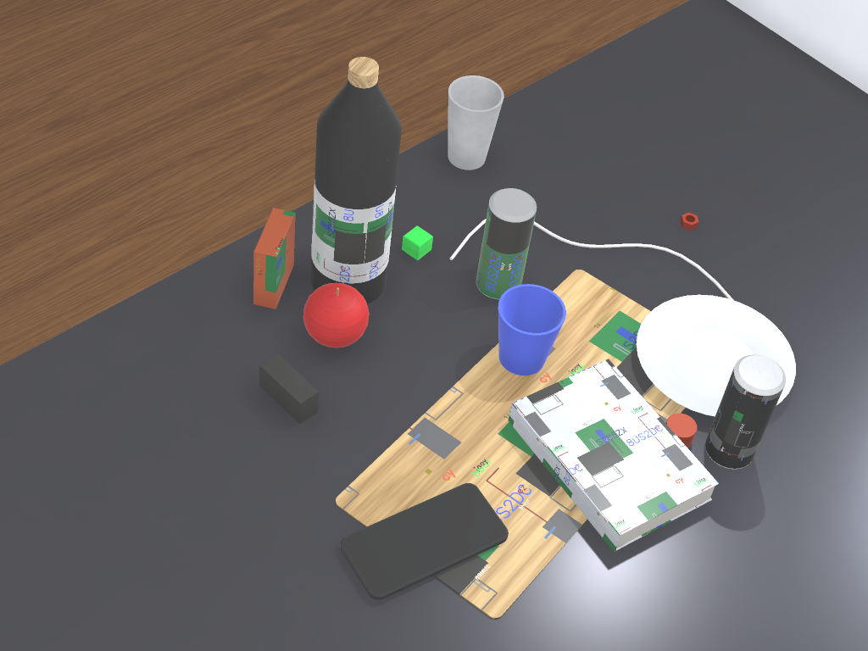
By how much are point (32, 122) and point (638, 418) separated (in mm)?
1564

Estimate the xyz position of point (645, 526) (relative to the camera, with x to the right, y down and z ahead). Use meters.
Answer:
(0.214, 0.204, 1.482)

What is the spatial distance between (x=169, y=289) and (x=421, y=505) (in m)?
0.403

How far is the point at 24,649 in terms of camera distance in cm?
134.7

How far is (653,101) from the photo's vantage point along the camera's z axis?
6.419 feet

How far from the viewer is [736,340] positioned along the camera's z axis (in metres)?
1.677

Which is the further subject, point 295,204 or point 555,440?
point 295,204

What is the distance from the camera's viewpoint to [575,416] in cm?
154.7

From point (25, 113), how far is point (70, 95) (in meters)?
0.094

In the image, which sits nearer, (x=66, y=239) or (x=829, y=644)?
(x=829, y=644)

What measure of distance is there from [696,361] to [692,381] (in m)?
0.031

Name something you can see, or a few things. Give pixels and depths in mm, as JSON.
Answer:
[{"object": "plate", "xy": [706, 347], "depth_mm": 1665}, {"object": "book", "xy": [612, 453], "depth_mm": 1519}]

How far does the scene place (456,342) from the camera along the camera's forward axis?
1642mm

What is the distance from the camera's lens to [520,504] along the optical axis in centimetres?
150.3

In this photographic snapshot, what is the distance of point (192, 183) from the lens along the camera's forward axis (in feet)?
8.631

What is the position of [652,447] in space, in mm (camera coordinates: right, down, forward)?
(228, 127, 1530)

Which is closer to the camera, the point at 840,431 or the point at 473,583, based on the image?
the point at 473,583

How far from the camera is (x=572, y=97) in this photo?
76.60 inches
